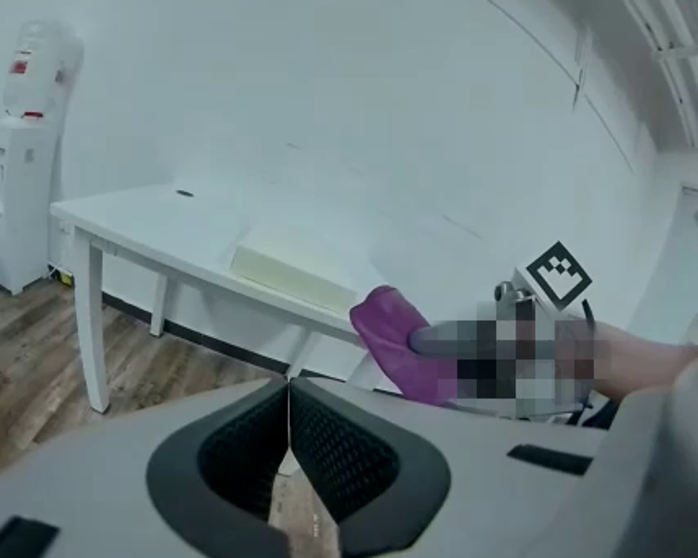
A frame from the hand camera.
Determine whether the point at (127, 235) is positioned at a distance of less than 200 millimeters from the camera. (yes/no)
no

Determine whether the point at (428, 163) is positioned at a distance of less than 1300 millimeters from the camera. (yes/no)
yes

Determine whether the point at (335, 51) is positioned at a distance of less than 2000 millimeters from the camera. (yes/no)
yes

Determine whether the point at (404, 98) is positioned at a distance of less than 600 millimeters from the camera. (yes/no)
no

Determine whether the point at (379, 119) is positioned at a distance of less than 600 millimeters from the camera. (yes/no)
no

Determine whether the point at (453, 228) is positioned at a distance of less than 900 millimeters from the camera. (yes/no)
no

